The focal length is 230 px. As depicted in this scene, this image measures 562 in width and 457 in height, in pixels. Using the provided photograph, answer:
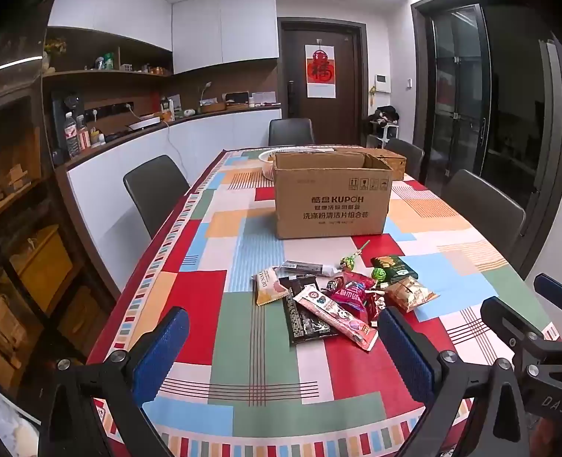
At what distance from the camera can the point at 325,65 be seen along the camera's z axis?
209.2cm

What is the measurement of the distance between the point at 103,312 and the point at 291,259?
1293 millimetres

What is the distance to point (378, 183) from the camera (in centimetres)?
40.8

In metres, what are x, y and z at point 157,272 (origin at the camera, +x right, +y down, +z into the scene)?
(-0.246, 0.084, 0.400)

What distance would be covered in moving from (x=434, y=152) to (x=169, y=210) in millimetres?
2158

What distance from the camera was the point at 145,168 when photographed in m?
0.88

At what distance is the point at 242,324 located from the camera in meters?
0.30

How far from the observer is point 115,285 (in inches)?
35.97

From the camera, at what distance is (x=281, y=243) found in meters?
0.47

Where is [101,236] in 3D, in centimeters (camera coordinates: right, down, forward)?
(-84.6, 2.2, 82.8)

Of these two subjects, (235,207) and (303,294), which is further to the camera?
(235,207)

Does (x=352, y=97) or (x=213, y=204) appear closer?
(x=213, y=204)

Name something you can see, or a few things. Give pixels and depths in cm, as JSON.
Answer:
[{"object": "puffy tan bag", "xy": [410, 294], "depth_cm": 27.7}, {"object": "open box", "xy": [332, 199], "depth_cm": 42.8}, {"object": "table", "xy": [249, 362], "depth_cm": 25.0}, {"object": "lollipops", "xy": [378, 274], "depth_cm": 34.6}, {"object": "snacks", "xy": [336, 296], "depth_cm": 31.7}, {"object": "long pink bar", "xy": [334, 318], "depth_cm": 28.0}]

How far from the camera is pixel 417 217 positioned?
1.780 ft

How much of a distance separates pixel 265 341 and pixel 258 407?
0.10m

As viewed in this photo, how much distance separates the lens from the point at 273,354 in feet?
0.85

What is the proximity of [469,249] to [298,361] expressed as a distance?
0.48 metres

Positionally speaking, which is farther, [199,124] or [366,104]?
[366,104]
